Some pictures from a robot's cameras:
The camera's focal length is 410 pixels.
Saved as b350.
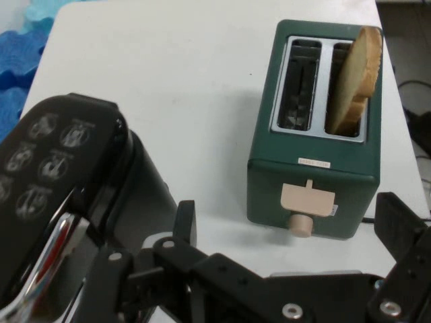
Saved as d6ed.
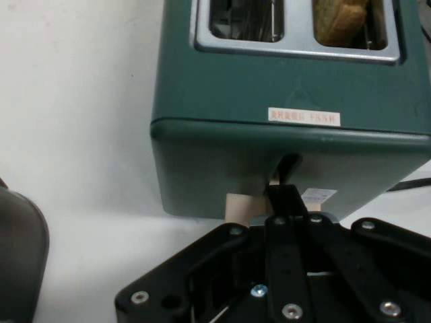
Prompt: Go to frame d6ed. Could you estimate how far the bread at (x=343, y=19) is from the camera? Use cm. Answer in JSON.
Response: {"estimate_cm": 20.2}

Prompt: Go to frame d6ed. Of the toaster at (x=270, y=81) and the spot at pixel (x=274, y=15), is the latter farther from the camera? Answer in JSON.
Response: {"estimate": true}

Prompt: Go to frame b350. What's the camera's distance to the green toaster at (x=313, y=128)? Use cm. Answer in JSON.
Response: {"estimate_cm": 40.9}

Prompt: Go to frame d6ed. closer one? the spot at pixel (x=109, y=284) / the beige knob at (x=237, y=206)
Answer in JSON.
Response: {"estimate": "beige knob at (x=237, y=206)"}

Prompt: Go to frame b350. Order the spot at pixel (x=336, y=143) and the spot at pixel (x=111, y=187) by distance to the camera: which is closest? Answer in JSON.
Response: {"estimate": "spot at pixel (x=111, y=187)"}

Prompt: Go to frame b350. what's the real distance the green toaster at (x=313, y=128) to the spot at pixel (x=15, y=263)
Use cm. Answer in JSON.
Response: {"estimate_cm": 28.6}

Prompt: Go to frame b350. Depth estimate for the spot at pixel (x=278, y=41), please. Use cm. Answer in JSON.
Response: {"estimate_cm": 50.0}

